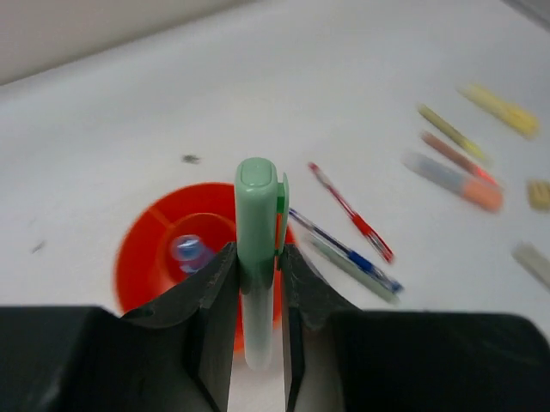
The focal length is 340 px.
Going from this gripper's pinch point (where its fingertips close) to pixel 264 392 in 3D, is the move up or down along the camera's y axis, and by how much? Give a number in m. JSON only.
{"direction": "down", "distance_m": 0.150}

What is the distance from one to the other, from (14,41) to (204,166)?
32.7cm

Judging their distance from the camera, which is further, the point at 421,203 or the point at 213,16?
the point at 213,16

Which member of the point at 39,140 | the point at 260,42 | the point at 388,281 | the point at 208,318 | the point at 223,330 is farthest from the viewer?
the point at 260,42

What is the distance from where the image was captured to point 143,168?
0.421 metres

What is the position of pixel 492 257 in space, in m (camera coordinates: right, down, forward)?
(0.243, 0.051, 0.365)

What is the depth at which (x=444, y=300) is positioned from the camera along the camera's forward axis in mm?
344

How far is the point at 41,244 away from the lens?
37.5 centimetres

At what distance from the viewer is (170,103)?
1.545 feet

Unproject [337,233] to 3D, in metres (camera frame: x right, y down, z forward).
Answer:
(0.074, 0.025, 0.380)

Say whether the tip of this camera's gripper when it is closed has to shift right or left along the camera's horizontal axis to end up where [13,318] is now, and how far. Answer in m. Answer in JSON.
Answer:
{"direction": "left", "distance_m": 0.020}

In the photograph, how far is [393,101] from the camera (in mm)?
471

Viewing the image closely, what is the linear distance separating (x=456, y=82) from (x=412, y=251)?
0.939 ft

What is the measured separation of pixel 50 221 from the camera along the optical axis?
388mm

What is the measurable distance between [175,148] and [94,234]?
14.4cm

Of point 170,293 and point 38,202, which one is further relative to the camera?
point 38,202

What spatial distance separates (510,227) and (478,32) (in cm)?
35.5

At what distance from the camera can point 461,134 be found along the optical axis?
44.3 centimetres

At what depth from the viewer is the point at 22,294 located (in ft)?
1.143

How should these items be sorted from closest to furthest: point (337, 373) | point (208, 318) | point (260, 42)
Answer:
point (337, 373), point (208, 318), point (260, 42)

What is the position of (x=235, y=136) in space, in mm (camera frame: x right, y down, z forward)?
(-47, -99, 444)

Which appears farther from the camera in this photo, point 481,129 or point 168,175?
point 481,129

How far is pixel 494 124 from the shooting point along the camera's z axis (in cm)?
45.0

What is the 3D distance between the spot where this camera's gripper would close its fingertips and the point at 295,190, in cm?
26.1

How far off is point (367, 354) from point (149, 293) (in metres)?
0.292

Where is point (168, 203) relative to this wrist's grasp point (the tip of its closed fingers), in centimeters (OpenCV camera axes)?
(-8.5, -2.3, 14.7)

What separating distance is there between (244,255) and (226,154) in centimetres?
32.1
